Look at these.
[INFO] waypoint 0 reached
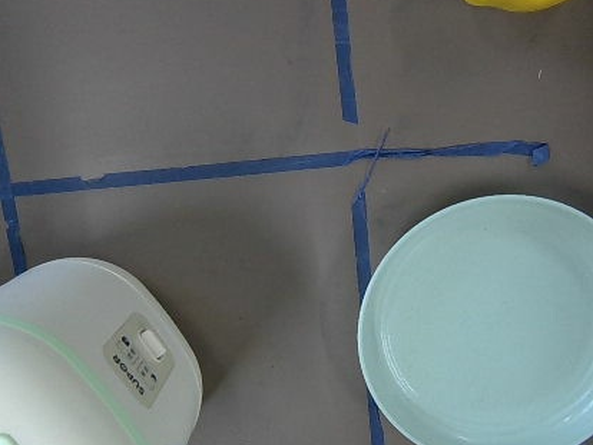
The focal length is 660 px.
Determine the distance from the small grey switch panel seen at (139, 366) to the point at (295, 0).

~9.9 in.

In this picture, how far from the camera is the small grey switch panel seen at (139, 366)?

~15.4 in.

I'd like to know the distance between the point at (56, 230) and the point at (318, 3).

~9.6 in.

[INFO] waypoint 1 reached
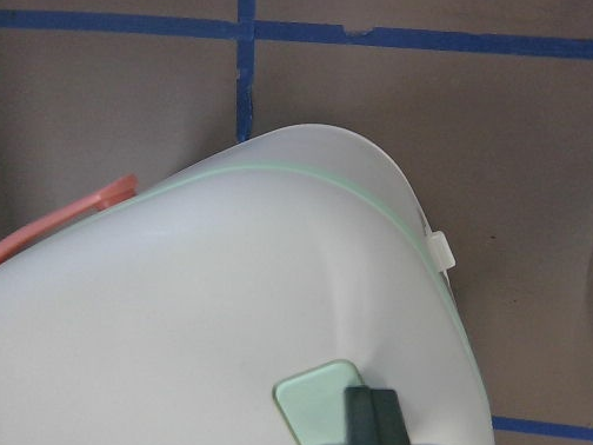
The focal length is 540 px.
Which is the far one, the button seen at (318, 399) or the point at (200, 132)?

The point at (200, 132).

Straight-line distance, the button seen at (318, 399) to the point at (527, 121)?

~8.4 in.

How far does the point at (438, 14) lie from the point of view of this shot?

~11.2 in.

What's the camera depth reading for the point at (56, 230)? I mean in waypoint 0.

~19.2 in.

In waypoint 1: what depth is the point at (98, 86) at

~13.0 in.

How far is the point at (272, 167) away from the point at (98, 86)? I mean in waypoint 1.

~8.2 in.

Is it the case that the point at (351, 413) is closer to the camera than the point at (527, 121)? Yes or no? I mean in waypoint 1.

Yes.

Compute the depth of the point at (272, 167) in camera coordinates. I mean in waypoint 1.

~6.5 in.

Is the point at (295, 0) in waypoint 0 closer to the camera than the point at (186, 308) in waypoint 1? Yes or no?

No.

